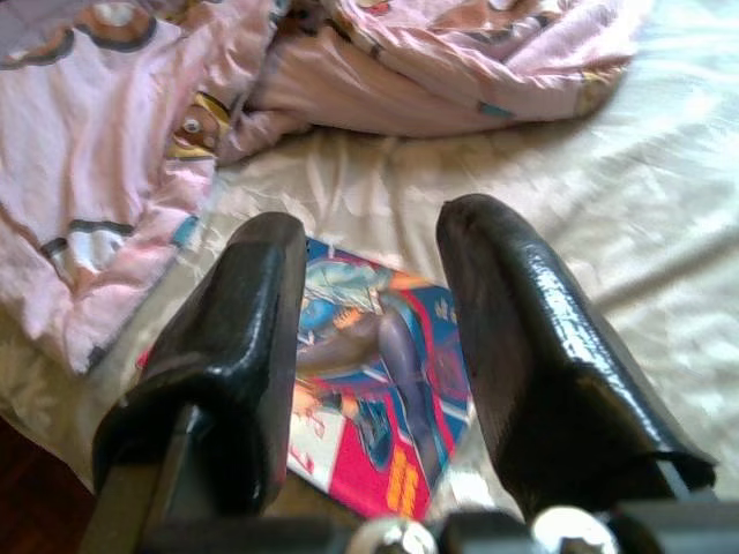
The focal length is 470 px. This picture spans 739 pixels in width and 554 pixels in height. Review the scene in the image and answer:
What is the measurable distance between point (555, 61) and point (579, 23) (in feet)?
0.243

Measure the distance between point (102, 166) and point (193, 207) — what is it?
3.35 inches

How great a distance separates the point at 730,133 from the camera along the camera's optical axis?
41.7 cm

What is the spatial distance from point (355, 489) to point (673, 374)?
207mm

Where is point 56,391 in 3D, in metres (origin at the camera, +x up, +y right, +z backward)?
(-0.085, -0.227, -0.336)

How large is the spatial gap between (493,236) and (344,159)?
1.226 ft

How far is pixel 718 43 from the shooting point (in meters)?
0.505

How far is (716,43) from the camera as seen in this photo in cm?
50.6

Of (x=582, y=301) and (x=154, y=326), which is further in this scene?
(x=154, y=326)

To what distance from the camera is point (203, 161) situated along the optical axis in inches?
16.41

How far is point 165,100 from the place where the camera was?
430mm

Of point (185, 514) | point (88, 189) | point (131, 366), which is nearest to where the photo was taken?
point (185, 514)

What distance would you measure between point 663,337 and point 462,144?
9.20 inches

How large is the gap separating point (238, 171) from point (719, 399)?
41.0 cm

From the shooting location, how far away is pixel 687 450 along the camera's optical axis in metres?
0.061

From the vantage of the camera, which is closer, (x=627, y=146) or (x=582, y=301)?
(x=582, y=301)

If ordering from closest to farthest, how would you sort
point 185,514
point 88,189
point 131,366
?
point 185,514
point 131,366
point 88,189

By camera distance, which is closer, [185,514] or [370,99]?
[185,514]

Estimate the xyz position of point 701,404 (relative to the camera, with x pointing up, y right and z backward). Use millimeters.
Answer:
(-77, 198, -274)

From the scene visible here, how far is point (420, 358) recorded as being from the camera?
0.290m

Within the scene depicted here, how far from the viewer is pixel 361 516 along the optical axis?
9.56 inches

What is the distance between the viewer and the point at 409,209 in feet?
1.279

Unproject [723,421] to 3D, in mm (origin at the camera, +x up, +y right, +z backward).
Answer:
(-85, 205, -267)
